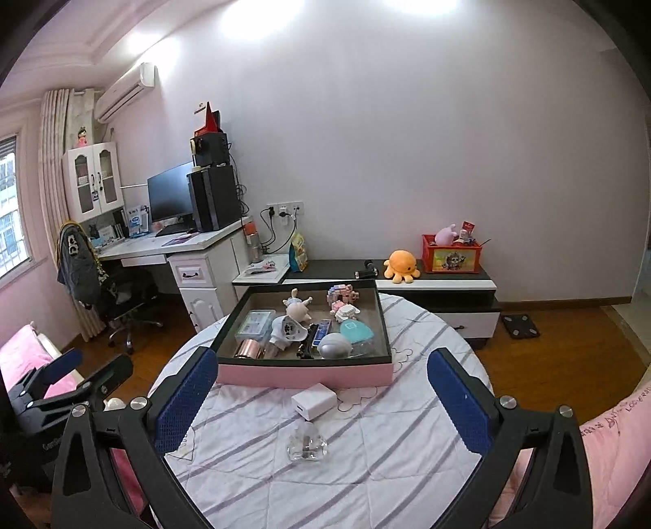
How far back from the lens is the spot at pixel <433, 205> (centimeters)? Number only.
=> 134.6
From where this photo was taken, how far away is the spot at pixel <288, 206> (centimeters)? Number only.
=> 153.5
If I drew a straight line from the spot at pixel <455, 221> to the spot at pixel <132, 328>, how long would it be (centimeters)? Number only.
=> 266.3
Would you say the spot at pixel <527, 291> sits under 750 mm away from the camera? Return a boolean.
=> False
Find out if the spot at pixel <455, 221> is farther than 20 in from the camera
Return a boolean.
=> True
